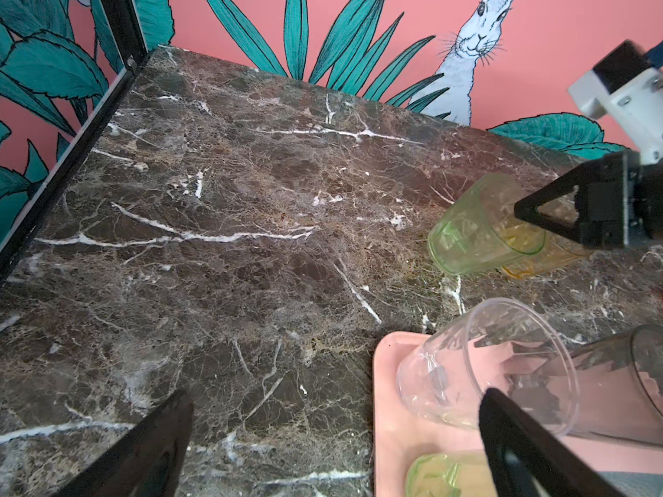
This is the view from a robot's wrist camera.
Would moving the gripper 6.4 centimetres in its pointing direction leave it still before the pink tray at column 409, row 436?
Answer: Yes.
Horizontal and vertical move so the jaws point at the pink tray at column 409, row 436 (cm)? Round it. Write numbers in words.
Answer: Right: eight centimetres, down: twenty centimetres.
